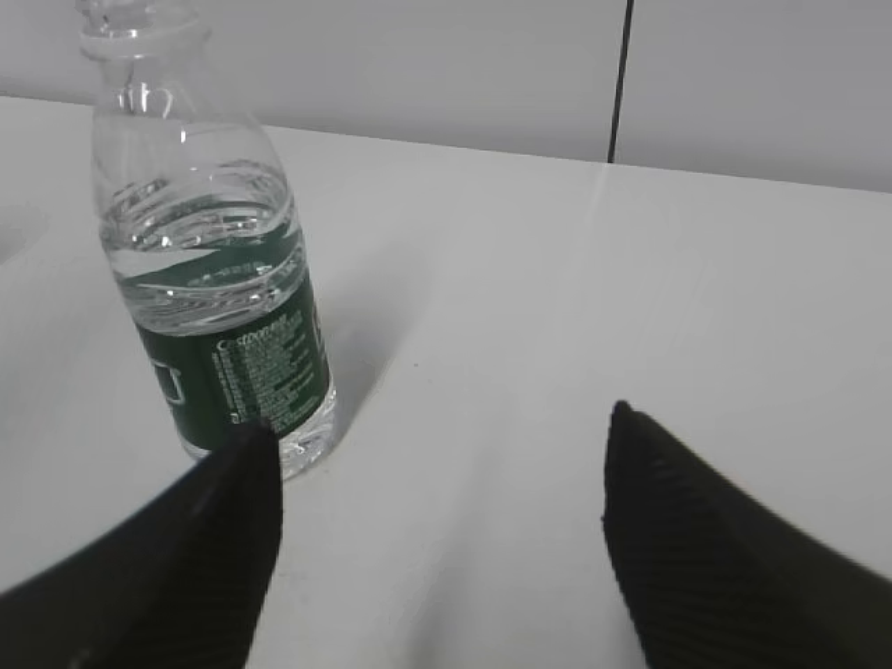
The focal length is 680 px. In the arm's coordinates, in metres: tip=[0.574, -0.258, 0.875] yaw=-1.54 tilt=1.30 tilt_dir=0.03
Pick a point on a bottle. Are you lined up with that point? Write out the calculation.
Bottle: at (216, 266)
Spot straight below the gripper: below the image
Error right in the image ~ -0.064 m
Error up in the image ~ 0.087 m
Image right, in the arm's axes = (cos(yaw), sin(yaw)) = (cos(-1.54), sin(-1.54)) = (0.031, -1.000)
Image up, in the arm's axes = (-sin(yaw), cos(yaw)) = (1.000, 0.031)
Move = error right * image right + error up * image up = -0.064 * (0.031, -1.000) + 0.087 * (1.000, 0.031) = (0.085, 0.067) m
New position = tip + move = (0.574, -0.258) + (0.085, 0.067) = (0.659, -0.191) m
Distance to move = sqrt(0.085**2 + 0.067**2) = 0.108 m
Lined up (within 0.02 m)? 0.108 >= 0.02, so no
